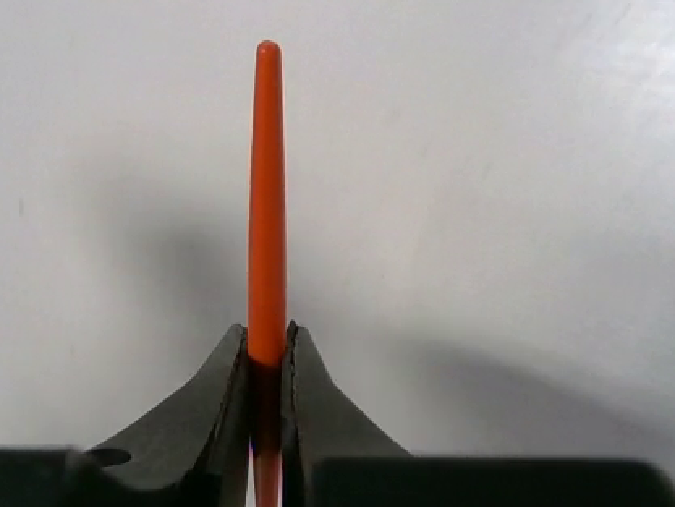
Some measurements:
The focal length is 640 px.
How far is point [256, 413] located from point [363, 101]?
A) 58.7 centimeters
B) 15.3 centimeters
C) 30.0 centimeters
-> B
I want to know how far point [144, 303] is from the camera.
A) 16.1 centimeters
B) 33.1 centimeters
-> B
Would point [102, 198] be farther from the viewpoint than point [256, 413]?
A) Yes
B) No
-> A
Tell me how far into the scene point [353, 17] sits, measured from the camera.
A) 52.8 centimeters
B) 77.6 centimeters
C) 36.0 centimeters
D) 24.5 centimeters
-> D
Calculate the distance from point [144, 303] to point [408, 235].
A) 7.9 centimeters
B) 16.4 centimeters
-> B
From the viewpoint of this shot, is point [408, 235] under 31 centimeters away?
A) Yes
B) No
-> A
Range to point [363, 101]?
A) 24.4 centimeters
B) 54.6 centimeters
C) 36.5 centimeters
D) 81.6 centimeters
-> A
what depth is point [488, 185] at
A) 32.9 centimeters
B) 9.4 centimeters
C) 21.7 centimeters
D) 14.2 centimeters
-> C
